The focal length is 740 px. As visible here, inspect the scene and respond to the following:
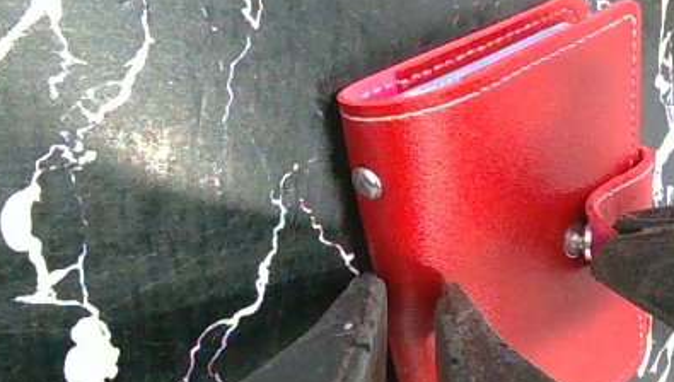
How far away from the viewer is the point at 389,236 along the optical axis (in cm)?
14.1

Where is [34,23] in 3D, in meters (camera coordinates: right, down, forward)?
(-0.041, -0.023, 0.107)

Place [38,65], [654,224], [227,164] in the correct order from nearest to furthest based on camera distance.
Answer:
[38,65] < [227,164] < [654,224]

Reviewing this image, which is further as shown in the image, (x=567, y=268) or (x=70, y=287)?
(x=567, y=268)

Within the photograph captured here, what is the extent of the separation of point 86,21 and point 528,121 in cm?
8.2

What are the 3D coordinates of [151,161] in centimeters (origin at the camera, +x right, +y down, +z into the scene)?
(-2.9, -0.5, 12.1)

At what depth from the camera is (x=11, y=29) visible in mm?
105

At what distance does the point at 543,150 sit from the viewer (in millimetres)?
150

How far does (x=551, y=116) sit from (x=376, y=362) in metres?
0.06

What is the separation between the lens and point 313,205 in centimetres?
14.1

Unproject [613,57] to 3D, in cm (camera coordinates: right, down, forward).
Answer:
(6.1, -2.9, 15.6)

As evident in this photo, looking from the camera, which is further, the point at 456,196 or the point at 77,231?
the point at 456,196

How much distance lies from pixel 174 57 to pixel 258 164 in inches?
0.95

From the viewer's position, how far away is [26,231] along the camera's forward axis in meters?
0.11

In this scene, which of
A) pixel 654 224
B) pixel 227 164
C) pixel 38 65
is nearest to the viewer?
pixel 38 65

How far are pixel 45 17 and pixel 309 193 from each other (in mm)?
54

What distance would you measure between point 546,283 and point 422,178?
0.160 ft

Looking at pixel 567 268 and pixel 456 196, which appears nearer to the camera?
pixel 456 196

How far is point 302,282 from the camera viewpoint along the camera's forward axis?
144 mm

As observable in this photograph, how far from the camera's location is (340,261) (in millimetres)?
148

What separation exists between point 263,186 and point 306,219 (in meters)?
0.01

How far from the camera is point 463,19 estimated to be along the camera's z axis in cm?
15.2

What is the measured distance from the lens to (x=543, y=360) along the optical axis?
17.1 cm
